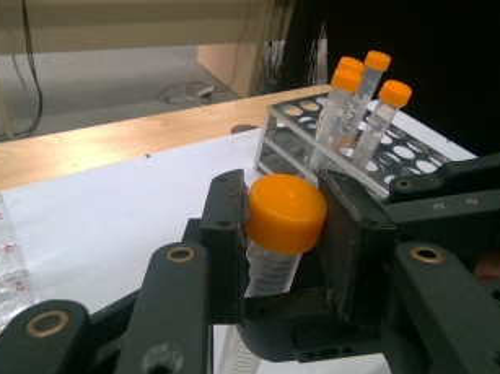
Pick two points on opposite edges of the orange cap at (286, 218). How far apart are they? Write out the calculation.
Actual size ≈ 2.0 cm
Opposite edges: (283, 253), (290, 177)
Apparent size = √((290 − 283)² + (253 − 177)²) = 76 px
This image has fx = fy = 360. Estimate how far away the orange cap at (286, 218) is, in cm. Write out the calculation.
Depth = focal length × actual size / apparent size = 360 × 2.0 / 76 = 9.5 cm
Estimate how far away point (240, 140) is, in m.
0.407
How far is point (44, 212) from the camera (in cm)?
28.3
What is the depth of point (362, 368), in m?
0.229
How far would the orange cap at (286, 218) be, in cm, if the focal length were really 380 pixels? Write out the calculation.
Depth = focal length × actual size / apparent size = 380 × 2.0 / 76 = 10.0 cm
